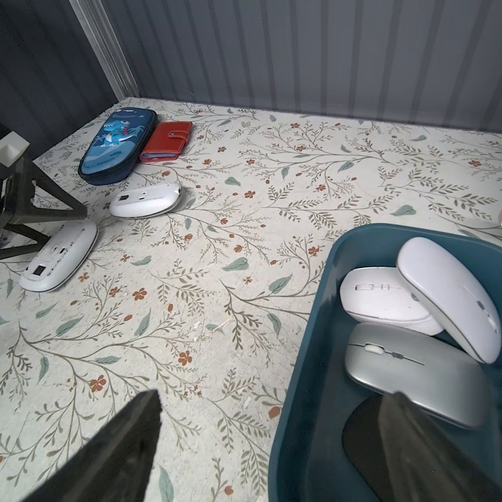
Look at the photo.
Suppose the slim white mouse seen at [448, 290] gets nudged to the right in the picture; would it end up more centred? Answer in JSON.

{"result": "no"}

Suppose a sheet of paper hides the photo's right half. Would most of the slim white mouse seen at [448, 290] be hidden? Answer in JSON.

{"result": "yes"}

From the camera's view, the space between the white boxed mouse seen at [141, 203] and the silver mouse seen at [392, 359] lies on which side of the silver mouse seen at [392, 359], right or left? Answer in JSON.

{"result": "left"}

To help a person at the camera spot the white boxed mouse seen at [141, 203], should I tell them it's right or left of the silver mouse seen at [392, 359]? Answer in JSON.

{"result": "left"}

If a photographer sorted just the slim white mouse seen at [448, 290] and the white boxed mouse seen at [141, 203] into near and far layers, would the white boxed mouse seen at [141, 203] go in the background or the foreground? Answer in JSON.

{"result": "the background"}

